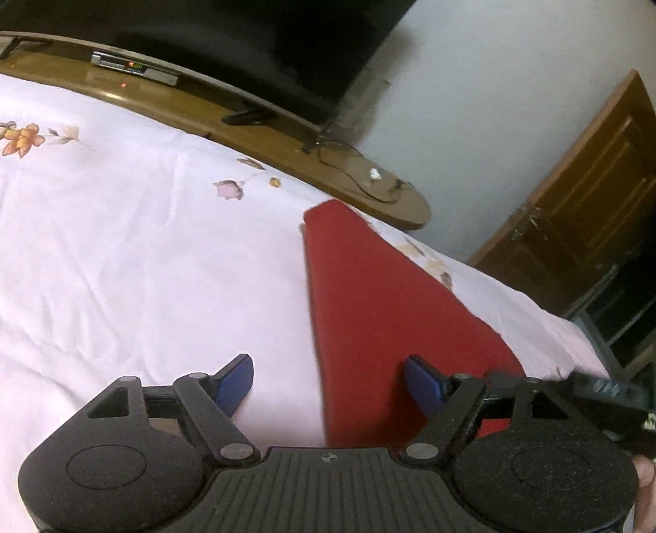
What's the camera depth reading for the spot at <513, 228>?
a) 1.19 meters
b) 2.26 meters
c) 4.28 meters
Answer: a) 1.19 meters
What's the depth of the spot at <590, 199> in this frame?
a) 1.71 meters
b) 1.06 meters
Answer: b) 1.06 meters
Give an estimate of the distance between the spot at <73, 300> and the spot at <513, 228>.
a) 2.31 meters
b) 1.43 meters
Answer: b) 1.43 meters
